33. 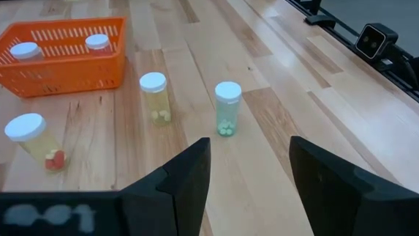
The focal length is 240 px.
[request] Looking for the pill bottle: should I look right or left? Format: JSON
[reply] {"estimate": "left"}
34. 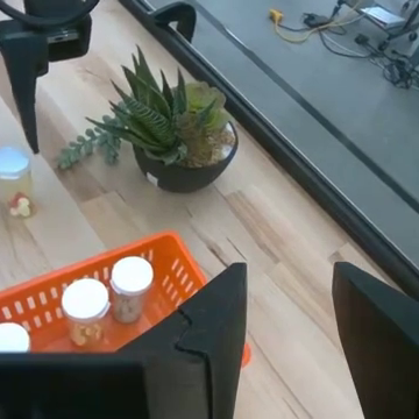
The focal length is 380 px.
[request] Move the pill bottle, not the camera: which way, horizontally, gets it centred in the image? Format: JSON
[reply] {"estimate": "right"}
